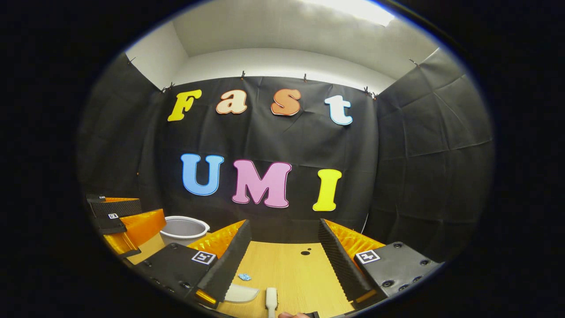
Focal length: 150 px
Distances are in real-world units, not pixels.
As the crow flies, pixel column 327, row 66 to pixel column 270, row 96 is 128 cm.
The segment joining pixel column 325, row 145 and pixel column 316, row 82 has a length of 86 cm.
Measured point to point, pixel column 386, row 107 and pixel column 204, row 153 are 194 cm apart.
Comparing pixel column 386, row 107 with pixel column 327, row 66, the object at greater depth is pixel column 327, row 66.
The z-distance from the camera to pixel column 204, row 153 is 116 cm.
